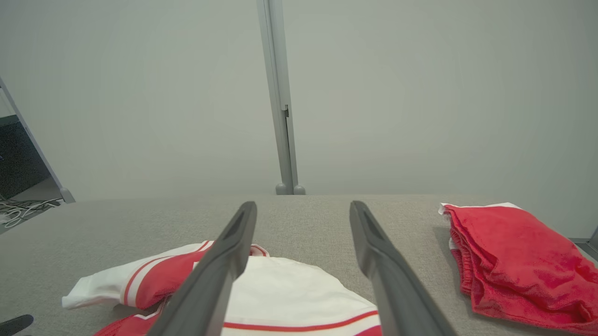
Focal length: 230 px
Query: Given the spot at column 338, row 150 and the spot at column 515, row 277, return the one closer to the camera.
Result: The spot at column 515, row 277
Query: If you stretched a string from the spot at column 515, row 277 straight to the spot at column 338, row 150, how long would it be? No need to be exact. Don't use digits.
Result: Fifty-four centimetres
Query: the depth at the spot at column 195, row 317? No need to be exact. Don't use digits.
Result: Six centimetres
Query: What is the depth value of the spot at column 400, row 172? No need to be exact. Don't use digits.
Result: Seventy-one centimetres
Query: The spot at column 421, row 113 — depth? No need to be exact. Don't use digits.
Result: Sixty-two centimetres
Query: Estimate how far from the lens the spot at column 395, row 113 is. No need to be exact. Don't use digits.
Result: Sixty-three centimetres
